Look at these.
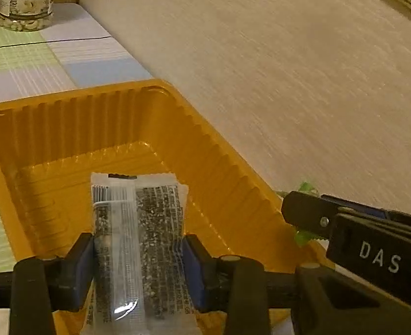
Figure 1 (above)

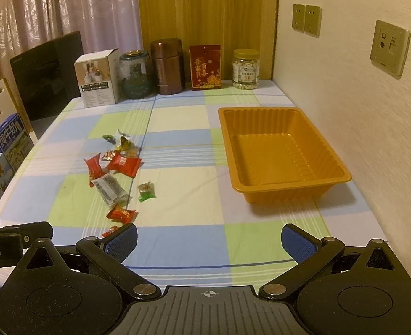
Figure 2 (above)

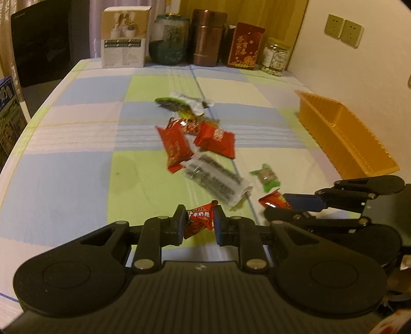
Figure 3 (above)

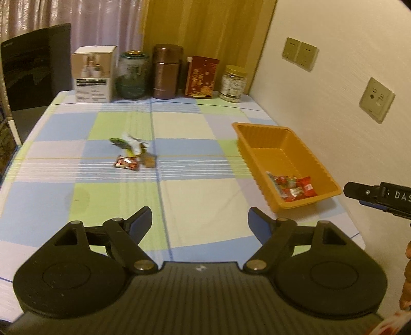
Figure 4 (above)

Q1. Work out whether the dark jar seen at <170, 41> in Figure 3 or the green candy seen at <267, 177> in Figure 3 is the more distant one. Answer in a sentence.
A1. Comparing how far the dark jar seen at <170, 41> in Figure 3 and the green candy seen at <267, 177> in Figure 3 are from the camera, the farther is the dark jar.

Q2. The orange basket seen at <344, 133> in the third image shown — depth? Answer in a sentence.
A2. The distance between the lens and the orange basket seen at <344, 133> in the third image shown is 42.2 centimeters.

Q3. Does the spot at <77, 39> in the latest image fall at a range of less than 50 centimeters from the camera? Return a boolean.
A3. false

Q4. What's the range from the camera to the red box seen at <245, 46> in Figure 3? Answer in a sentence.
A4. The camera depth at the red box seen at <245, 46> in Figure 3 is 54.8 centimeters.

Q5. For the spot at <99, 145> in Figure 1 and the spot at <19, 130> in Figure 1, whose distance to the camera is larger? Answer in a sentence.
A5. Comparing how far the spot at <99, 145> in Figure 1 and the spot at <19, 130> in Figure 1 are from the camera, the farther is the spot at <99, 145> in Figure 1.

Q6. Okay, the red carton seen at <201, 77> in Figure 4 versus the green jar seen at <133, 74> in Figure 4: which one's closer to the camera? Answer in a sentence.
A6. Looking at the red carton seen at <201, 77> in Figure 4 and the green jar seen at <133, 74> in Figure 4, what sits nearer the lens is the green jar.

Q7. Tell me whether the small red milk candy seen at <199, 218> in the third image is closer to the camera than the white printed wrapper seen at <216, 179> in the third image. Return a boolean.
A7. true

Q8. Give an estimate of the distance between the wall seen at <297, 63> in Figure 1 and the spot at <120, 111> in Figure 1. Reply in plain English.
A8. Straight-line distance, the wall seen at <297, 63> in Figure 1 to the spot at <120, 111> in Figure 1: 18.8 centimeters.

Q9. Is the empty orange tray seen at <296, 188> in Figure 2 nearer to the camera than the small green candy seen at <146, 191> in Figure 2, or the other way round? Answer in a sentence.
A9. Comparing how far the small green candy seen at <146, 191> in Figure 2 and the empty orange tray seen at <296, 188> in Figure 2 are from the camera, the nearer is the empty orange tray.

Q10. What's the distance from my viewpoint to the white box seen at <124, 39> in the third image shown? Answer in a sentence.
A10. Seen from the camera, the white box seen at <124, 39> in the third image shown lies at a depth of 42.5 centimeters.

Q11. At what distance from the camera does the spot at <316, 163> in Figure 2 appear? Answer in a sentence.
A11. The camera depth at the spot at <316, 163> in Figure 2 is 41.3 centimeters.

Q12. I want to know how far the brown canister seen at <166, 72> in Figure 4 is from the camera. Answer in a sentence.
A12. The brown canister seen at <166, 72> in Figure 4 has a depth from the camera of 60.8 centimeters.

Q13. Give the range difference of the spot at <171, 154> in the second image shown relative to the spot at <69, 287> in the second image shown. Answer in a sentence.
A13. Depth-wise, the spot at <171, 154> in the second image shown exceeds the spot at <69, 287> in the second image shown by 42.7 centimeters.

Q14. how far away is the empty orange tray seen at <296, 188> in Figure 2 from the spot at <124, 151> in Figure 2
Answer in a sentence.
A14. The estimated distance from the empty orange tray seen at <296, 188> in Figure 2 to the spot at <124, 151> in Figure 2 is 38.4 centimeters.

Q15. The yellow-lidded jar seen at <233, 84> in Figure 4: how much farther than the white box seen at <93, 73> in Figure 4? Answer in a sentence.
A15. Seen from the camera, the yellow-lidded jar seen at <233, 84> in Figure 4 lies further off than the white box seen at <93, 73> in Figure 4 by about 19.9 centimeters.

